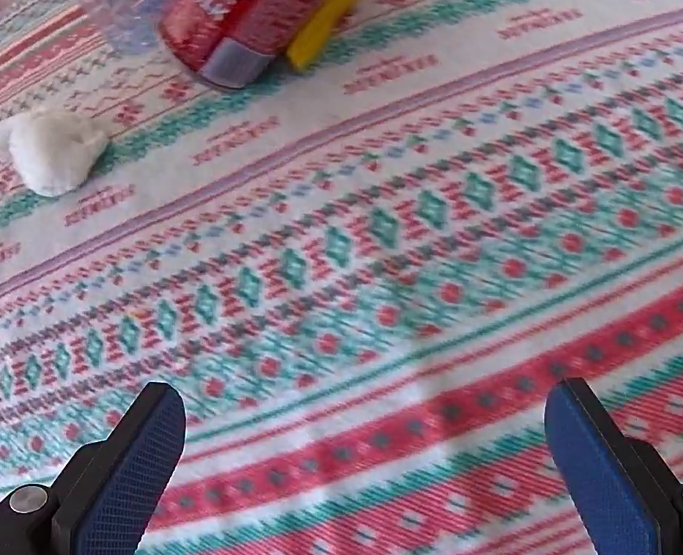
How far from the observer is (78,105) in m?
0.253

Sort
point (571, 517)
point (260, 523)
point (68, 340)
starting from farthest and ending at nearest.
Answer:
point (68, 340), point (260, 523), point (571, 517)

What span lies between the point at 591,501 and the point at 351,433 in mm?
82

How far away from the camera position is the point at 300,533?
0.148 meters

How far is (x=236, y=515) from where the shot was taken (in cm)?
15.5

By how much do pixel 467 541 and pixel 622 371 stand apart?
68 millimetres

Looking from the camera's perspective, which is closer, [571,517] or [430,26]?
[571,517]

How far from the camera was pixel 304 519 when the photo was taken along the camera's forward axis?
0.492ft

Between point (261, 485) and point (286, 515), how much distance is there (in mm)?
13

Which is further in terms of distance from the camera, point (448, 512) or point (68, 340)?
point (68, 340)

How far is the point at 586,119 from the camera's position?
173 millimetres

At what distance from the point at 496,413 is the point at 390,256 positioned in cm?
6.2

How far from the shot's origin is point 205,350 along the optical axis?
17.9 cm

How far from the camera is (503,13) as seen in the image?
0.202 m

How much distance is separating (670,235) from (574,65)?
8.1cm

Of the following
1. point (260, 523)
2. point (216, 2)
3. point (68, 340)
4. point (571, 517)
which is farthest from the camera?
point (68, 340)

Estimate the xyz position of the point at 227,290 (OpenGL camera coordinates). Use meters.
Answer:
(-0.041, -0.005, -0.186)

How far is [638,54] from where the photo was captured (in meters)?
0.177

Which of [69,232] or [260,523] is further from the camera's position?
[69,232]

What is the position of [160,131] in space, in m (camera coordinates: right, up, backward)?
(-0.085, 0.066, -0.226)

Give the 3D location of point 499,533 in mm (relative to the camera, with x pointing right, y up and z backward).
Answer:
(44, -74, -132)

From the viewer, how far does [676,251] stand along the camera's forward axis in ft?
0.481

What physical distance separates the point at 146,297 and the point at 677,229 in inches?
7.69
